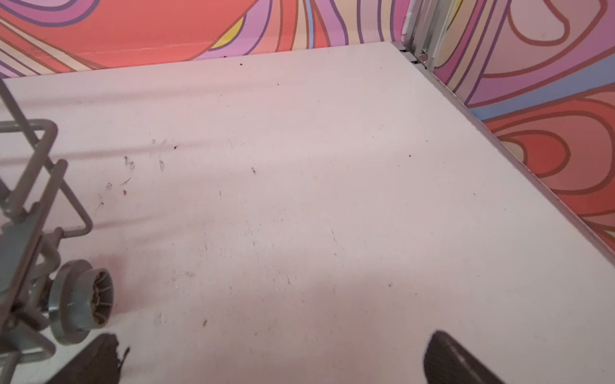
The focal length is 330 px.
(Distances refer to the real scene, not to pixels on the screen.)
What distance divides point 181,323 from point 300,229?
89mm

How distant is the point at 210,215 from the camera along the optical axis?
0.219 meters

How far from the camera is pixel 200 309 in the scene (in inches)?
7.05

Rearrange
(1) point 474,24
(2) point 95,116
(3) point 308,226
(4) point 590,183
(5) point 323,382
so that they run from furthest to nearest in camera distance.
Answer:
(1) point 474,24 > (4) point 590,183 > (2) point 95,116 > (3) point 308,226 > (5) point 323,382

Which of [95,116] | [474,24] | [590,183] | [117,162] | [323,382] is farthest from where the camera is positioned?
[474,24]

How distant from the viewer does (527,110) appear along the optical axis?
1.125 ft

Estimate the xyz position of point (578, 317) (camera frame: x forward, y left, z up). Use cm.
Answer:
(20.3, -14.5, -6.2)

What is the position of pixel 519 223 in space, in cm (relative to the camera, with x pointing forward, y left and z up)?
(24.1, -14.0, -1.8)

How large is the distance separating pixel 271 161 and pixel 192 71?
0.161m

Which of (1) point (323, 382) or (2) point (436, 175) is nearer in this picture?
(1) point (323, 382)

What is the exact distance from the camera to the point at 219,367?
16.3 centimetres

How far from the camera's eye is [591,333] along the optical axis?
7.78 inches

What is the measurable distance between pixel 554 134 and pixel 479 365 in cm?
31.2

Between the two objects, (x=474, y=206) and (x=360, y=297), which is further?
(x=474, y=206)

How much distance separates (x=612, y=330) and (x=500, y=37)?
0.271m

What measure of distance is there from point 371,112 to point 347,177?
0.292 feet

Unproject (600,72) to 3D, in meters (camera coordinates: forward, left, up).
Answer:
(0.277, -0.223, 0.089)

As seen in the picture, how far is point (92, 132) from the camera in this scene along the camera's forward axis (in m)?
0.262

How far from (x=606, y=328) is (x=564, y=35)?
0.728 ft

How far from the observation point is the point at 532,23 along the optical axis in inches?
12.62

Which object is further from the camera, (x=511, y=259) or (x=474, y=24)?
(x=474, y=24)

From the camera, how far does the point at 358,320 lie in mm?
186

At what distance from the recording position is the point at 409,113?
31.5cm
